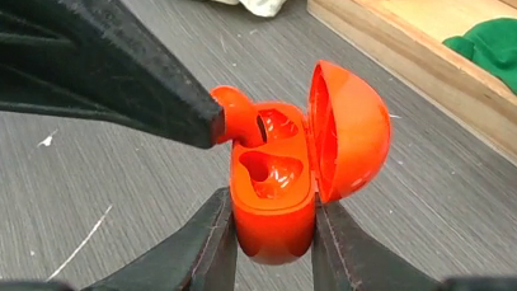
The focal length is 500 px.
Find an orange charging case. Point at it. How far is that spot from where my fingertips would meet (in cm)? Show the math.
Where the fingertips would meet: at (274, 201), depth ≈ 14.9 cm
Orange charging case: at (329, 151), depth ≈ 11.3 cm
Forward = object depth - fingertip depth = 11.3 - 14.9 = -3.6 cm
Right of the fingertips ≈ 1.3 cm
Down from the fingertips ≈ -1.6 cm
Straight-line distance = sqrt(forward^2 + right^2 + down^2) = sqrt((-3.6)^2 + 1.3^2 + (-1.6)^2) = 4.1 cm
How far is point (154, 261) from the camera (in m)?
0.09
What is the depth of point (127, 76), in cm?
10.8
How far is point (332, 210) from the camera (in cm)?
12.3
